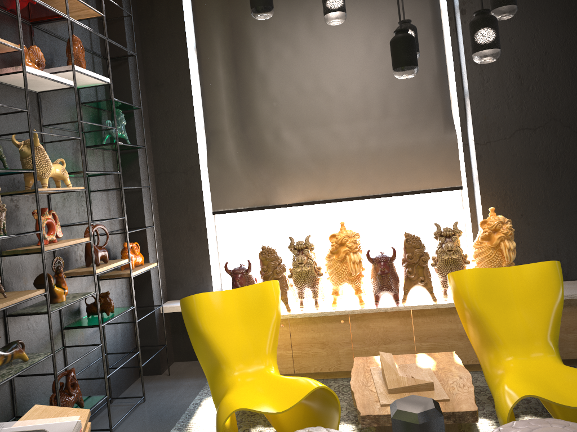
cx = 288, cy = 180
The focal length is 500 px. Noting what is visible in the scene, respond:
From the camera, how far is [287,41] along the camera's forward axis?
437cm

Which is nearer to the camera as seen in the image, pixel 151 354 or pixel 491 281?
pixel 491 281

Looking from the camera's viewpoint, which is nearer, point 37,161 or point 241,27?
point 37,161

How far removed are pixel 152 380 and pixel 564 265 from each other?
11.2ft

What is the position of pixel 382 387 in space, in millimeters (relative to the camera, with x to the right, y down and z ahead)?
(520, 1154, 2763)

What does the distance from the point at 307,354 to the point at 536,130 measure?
2.47m

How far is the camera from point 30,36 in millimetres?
3267

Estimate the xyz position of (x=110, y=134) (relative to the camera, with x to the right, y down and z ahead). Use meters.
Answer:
(-1.39, -0.36, 3.89)

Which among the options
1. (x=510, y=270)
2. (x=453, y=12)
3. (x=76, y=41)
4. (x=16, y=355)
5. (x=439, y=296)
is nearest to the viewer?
(x=16, y=355)

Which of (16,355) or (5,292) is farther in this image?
(5,292)

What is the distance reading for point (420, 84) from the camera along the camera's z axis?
4.22 m

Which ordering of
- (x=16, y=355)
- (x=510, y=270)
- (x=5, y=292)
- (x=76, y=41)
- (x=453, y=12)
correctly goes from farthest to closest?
1. (x=453, y=12)
2. (x=76, y=41)
3. (x=510, y=270)
4. (x=5, y=292)
5. (x=16, y=355)

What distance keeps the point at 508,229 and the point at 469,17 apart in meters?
1.71

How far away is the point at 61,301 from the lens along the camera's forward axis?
297cm

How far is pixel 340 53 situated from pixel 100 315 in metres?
2.81

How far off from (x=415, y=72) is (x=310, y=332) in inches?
998

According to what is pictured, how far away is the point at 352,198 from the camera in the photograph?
431 centimetres

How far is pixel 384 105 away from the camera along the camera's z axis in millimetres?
4266

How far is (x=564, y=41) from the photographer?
385cm

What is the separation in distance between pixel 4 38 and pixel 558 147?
156 inches

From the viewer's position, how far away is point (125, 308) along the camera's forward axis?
3655mm

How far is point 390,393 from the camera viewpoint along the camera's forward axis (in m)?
2.67

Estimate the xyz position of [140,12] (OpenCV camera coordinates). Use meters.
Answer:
(-1.36, -1.54, 4.57)
